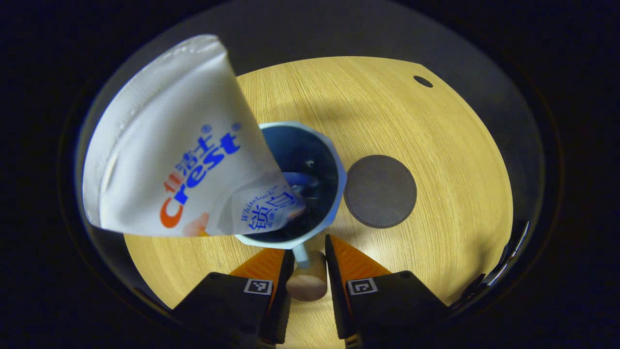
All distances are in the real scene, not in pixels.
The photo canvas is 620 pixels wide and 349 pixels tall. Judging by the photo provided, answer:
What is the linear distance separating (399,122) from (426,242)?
0.746 feet

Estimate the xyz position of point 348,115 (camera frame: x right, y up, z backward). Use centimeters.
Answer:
(6.6, 11.8, -23.3)

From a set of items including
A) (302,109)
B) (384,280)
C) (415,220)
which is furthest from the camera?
(302,109)

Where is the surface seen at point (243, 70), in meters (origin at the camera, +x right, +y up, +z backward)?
(-0.168, 0.312, -0.279)

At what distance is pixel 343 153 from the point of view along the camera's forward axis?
211 mm

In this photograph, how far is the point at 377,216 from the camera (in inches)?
6.93

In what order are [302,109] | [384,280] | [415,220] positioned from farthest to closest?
[302,109] → [415,220] → [384,280]

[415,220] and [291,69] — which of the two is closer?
[415,220]

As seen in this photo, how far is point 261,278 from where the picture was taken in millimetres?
69

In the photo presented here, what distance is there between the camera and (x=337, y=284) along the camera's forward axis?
0.066 m

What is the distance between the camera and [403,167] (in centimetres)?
19.5

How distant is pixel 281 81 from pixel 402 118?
0.864 feet

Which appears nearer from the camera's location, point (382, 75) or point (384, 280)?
point (384, 280)

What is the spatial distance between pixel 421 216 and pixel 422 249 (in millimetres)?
55

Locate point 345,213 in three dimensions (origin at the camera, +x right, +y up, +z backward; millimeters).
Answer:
(45, -49, -183)

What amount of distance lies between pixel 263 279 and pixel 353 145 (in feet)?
0.686

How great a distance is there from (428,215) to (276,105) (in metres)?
0.326

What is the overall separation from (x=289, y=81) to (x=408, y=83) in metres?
0.305

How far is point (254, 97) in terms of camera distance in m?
0.266

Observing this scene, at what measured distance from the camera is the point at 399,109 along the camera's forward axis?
239 mm

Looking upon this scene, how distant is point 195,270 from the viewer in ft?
0.518

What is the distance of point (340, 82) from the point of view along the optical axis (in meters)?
0.267

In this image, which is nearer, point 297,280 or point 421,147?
point 297,280
